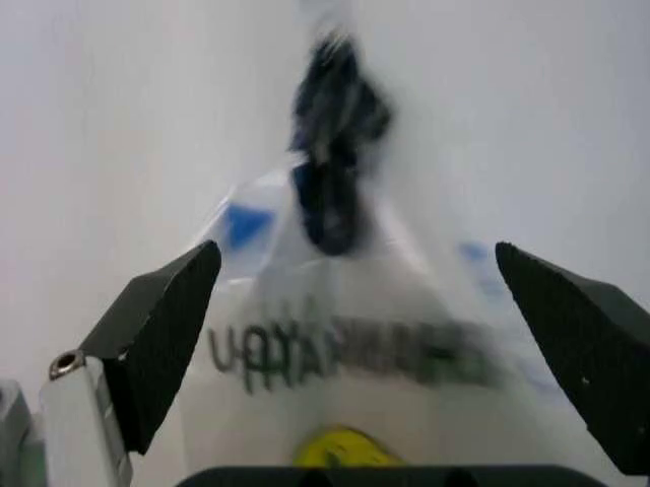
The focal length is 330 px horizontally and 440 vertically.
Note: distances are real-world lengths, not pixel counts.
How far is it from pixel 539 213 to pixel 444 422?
0.138 metres

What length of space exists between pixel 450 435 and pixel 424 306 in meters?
0.065

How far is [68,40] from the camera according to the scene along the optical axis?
349 mm

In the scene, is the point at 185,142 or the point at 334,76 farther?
the point at 185,142

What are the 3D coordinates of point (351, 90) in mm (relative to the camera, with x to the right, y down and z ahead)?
(22, -85, 236)

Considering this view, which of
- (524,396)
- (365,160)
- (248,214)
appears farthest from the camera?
(248,214)

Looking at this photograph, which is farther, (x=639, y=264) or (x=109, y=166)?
(x=109, y=166)

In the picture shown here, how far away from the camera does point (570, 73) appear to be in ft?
0.758

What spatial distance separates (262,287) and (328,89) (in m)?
0.129

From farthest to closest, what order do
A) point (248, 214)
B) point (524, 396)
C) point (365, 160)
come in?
point (248, 214) > point (365, 160) > point (524, 396)

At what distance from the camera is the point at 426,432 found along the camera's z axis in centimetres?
22.2

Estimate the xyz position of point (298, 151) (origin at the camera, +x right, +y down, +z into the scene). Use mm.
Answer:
(-21, -64, 292)

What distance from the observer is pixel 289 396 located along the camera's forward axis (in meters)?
0.277

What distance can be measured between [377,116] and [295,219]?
0.090 metres

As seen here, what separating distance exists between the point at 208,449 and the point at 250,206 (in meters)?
0.171

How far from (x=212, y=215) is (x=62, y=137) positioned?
20.4 cm

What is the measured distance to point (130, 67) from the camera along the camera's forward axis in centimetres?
33.2

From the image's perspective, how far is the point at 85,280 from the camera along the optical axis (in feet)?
1.238

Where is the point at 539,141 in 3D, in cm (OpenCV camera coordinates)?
(16.2, -5.9, 24.0)

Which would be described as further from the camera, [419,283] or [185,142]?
[185,142]

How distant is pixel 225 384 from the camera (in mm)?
285

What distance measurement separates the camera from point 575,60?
22.9cm

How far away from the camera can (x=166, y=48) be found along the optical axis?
31.8 centimetres
